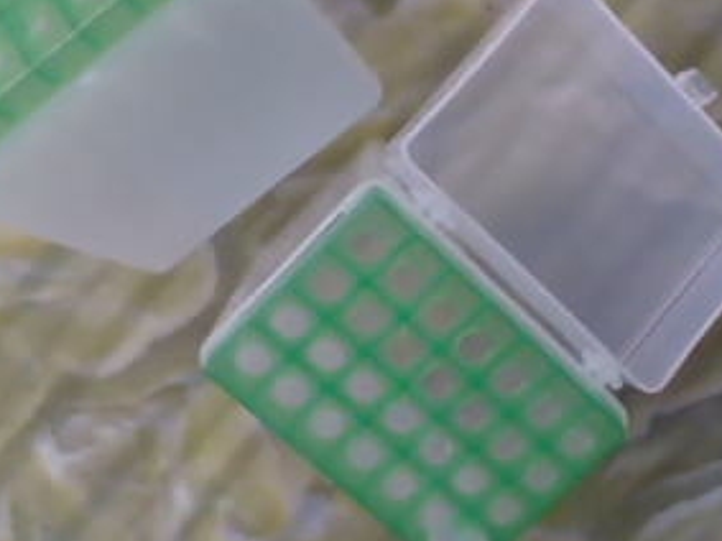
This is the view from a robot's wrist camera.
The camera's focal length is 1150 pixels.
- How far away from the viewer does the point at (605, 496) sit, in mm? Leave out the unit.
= 539
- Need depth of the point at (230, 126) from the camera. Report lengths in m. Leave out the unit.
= 0.409
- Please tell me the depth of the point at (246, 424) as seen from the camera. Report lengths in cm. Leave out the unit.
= 53.2
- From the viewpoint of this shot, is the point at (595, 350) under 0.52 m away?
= Yep
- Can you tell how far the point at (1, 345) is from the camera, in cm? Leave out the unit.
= 52.3
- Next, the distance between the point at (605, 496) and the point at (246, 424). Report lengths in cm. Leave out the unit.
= 17.3
